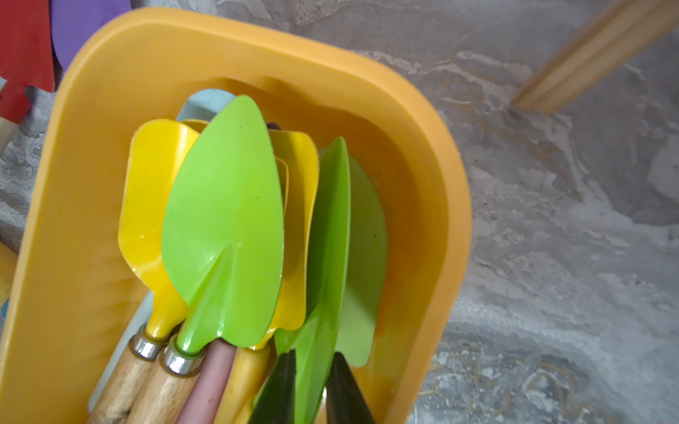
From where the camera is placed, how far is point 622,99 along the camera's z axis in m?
0.128

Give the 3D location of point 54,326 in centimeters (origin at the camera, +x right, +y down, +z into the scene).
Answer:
(-14.6, 5.5, 12.3)

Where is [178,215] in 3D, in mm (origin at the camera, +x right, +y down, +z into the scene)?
(-71, 2, 111)

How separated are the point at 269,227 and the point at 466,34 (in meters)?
0.128

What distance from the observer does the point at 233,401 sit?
127mm

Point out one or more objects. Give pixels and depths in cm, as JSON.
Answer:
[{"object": "green shovel", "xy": [335, 226], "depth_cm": 9.3}, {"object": "box", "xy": [451, 234], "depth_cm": 7.7}]

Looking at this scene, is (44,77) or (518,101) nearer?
(518,101)

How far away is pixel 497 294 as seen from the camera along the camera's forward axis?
5.43 inches

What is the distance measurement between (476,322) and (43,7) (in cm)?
33.5

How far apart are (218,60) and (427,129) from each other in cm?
8.4

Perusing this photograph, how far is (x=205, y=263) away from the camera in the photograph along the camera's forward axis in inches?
4.42

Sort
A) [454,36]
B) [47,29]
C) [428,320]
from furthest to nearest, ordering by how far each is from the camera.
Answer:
[47,29], [454,36], [428,320]

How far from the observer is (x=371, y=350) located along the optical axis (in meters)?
0.122

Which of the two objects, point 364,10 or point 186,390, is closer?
point 186,390

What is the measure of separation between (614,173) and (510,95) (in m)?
0.053

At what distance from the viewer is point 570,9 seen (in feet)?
0.429

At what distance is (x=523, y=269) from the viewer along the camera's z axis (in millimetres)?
136

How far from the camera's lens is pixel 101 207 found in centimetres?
12.6
